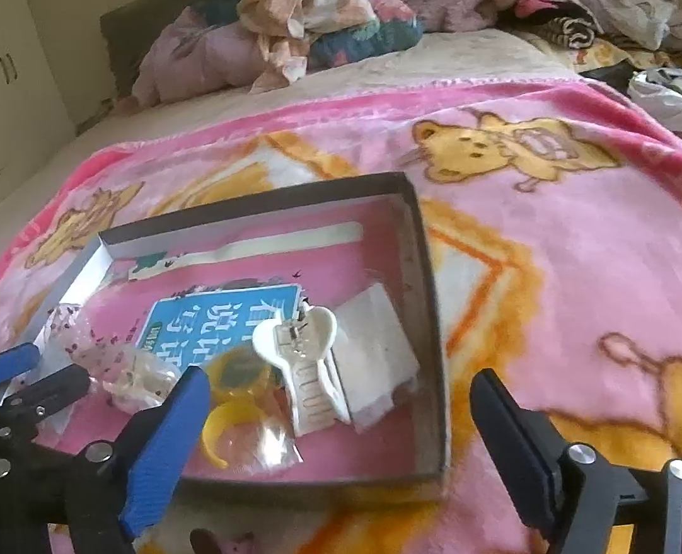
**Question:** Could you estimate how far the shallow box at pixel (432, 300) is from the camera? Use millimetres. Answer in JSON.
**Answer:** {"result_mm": 177}

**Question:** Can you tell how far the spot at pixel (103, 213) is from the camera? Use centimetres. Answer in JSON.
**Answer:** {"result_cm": 46.8}

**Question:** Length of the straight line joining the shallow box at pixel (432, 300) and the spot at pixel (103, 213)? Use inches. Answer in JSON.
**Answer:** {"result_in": 19.2}

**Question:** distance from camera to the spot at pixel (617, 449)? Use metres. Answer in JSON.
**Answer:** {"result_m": 0.126}

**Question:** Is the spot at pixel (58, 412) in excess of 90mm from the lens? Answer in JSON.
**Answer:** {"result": true}

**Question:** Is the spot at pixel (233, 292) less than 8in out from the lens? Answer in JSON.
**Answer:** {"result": false}

